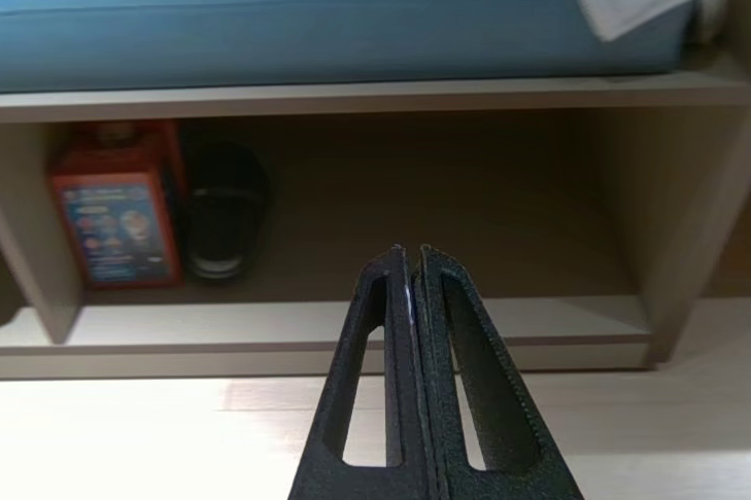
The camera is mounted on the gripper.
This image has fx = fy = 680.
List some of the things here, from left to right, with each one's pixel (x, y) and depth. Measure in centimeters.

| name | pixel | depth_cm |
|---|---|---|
| red box | [116, 187] | 84.8 |
| black shoe | [229, 200] | 99.3 |

